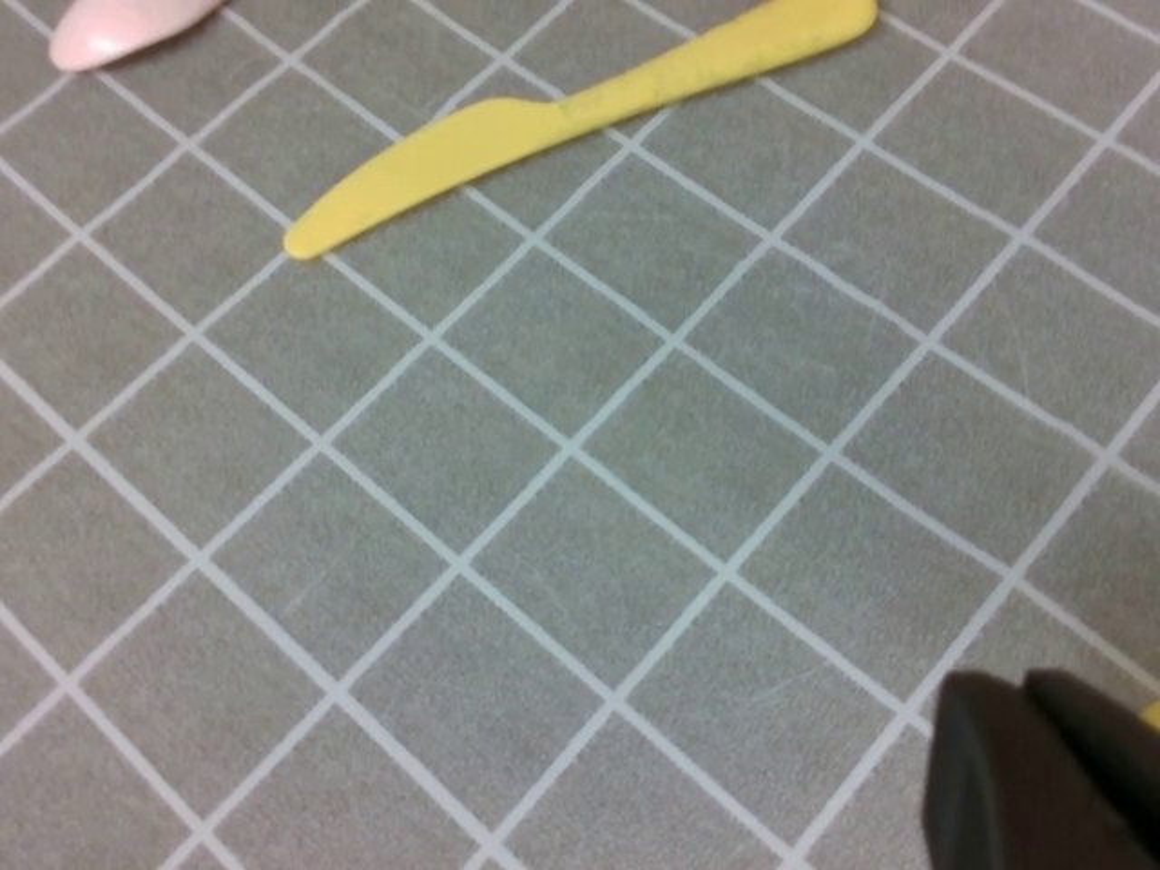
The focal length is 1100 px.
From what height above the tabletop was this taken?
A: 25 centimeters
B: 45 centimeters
A: 25 centimeters
